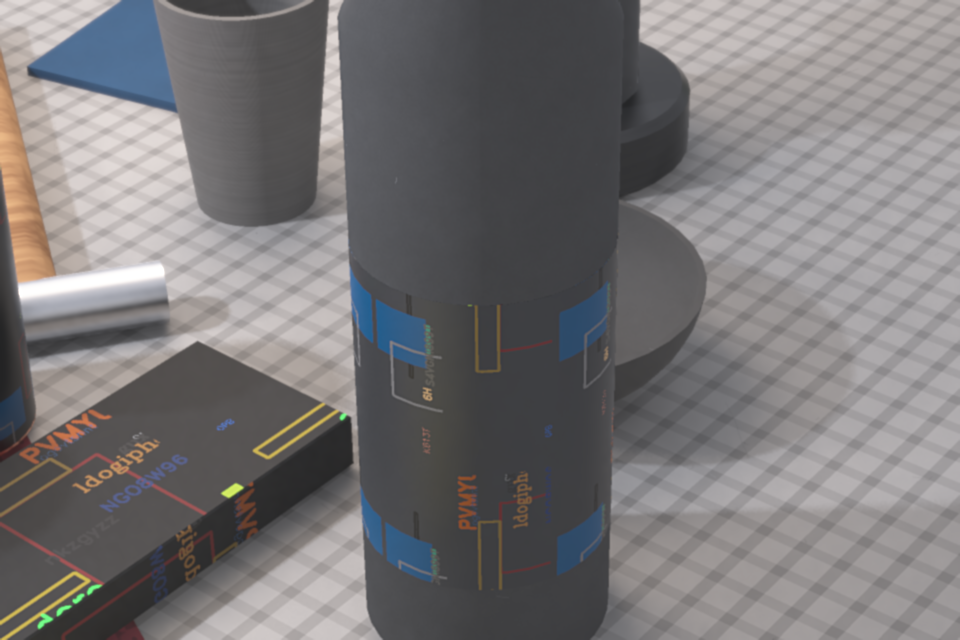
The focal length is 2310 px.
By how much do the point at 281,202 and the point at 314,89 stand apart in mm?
56

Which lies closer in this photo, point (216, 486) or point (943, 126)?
point (216, 486)

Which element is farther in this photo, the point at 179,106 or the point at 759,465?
the point at 179,106

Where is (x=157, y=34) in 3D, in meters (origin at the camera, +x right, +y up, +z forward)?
(-0.168, 0.149, 1.203)

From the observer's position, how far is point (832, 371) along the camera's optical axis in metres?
0.953

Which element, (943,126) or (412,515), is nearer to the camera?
(412,515)

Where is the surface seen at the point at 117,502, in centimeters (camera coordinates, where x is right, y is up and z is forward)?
(-13.3, -6.7, 84.6)

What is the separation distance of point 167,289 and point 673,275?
223 millimetres

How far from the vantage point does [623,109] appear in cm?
106.9

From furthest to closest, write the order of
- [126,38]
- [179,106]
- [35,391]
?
[126,38] → [179,106] → [35,391]

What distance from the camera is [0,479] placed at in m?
0.858

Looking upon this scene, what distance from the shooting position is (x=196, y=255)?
103.3cm

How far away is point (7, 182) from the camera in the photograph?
103.7 cm

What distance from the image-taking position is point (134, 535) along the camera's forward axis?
83.0 centimetres

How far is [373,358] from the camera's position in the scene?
2.458ft

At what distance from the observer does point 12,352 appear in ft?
2.922

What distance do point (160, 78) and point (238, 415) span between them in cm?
32.2

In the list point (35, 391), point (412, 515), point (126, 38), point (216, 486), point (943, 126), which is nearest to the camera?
point (412, 515)

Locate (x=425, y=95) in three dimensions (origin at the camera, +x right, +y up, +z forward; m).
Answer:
(-0.016, 0.066, 0.678)

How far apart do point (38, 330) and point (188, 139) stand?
12.7 centimetres

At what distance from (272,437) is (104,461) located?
0.064m

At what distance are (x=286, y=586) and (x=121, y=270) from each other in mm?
193

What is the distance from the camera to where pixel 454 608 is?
786mm
